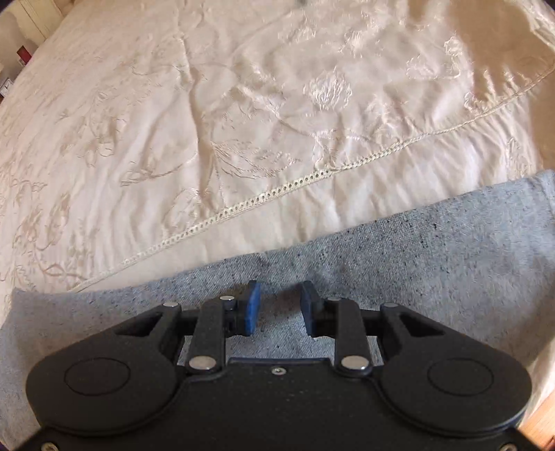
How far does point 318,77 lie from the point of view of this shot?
240 mm
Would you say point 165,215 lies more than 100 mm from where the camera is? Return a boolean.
true
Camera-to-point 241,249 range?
182 mm
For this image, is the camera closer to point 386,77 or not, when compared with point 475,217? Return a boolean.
false
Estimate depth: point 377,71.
238 mm
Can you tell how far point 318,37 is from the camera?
269 mm
